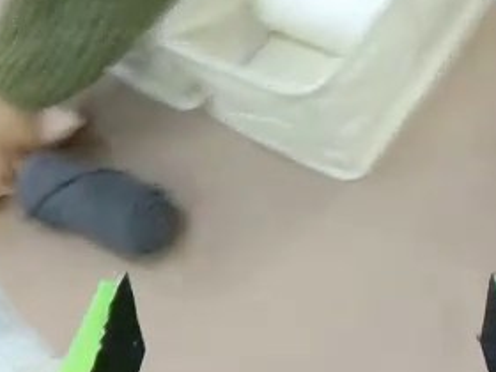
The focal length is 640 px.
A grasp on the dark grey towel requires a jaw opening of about 0.073 m.
